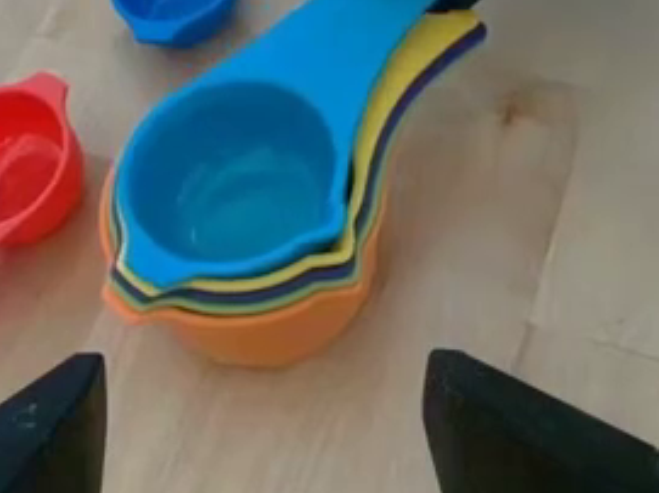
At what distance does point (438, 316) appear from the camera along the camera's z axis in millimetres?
271

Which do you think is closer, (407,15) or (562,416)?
(562,416)

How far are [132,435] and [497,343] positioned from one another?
0.124 m

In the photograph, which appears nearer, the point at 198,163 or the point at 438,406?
the point at 438,406

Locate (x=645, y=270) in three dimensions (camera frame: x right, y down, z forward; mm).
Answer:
(100, 8, 274)

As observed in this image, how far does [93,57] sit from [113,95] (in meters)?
0.025

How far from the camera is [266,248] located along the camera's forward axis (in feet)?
0.776

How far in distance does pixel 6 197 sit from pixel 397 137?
0.506 feet

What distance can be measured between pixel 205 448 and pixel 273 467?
23mm

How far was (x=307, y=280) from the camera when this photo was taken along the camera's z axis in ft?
0.722

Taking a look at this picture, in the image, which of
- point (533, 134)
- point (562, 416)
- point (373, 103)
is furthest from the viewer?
point (533, 134)

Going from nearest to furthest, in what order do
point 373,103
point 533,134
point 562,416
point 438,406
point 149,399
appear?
point 562,416, point 438,406, point 373,103, point 149,399, point 533,134

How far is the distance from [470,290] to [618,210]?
5.7 cm

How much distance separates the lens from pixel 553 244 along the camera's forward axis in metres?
0.281

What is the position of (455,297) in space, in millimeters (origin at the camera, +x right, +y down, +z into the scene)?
(41, 17, 274)

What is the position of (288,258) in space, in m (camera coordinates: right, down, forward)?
(-0.012, 0.003, 0.215)

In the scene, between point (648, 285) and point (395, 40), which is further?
point (648, 285)

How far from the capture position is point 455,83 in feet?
1.032

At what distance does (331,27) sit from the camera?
25.1 centimetres

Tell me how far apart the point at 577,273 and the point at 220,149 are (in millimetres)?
124

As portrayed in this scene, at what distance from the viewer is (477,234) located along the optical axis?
0.285 m

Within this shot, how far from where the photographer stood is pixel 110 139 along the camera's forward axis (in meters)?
0.316

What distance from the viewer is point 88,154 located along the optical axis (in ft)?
1.029
